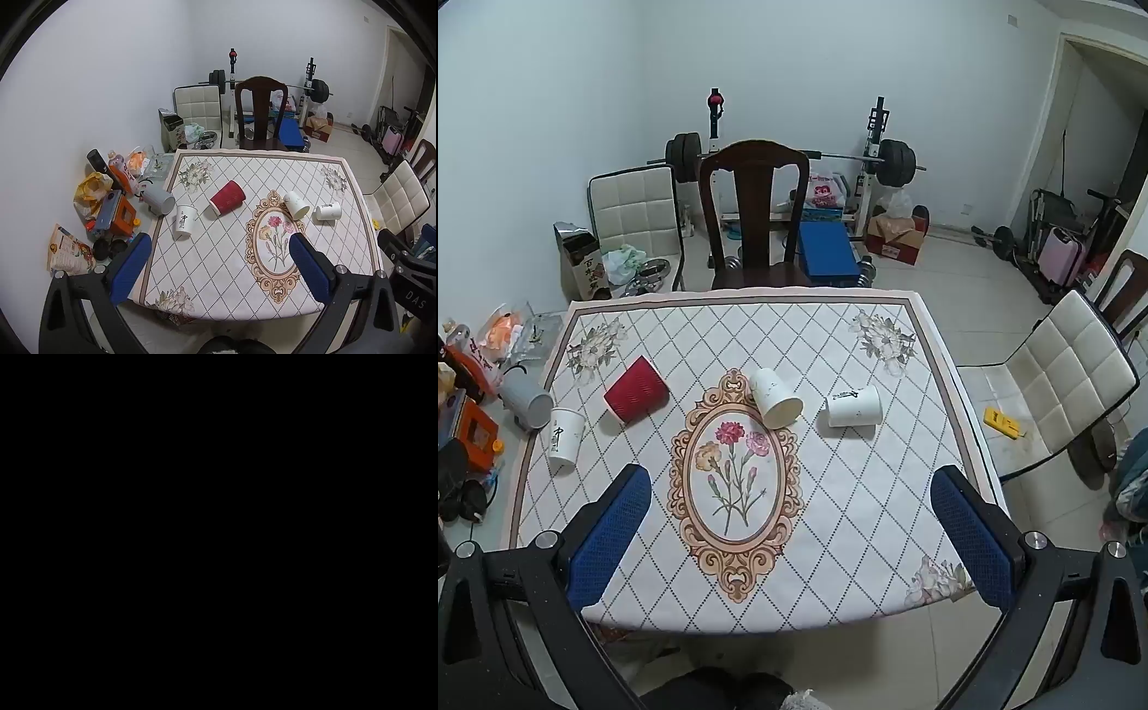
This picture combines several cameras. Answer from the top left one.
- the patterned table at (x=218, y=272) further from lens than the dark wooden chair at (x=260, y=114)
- No.
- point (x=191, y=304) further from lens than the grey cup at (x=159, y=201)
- No.
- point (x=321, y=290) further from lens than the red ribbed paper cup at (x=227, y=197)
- No.
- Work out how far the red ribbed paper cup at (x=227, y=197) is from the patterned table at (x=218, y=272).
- 23.7 cm.
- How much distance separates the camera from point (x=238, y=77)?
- 184.3 cm.
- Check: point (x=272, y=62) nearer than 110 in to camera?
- Yes.
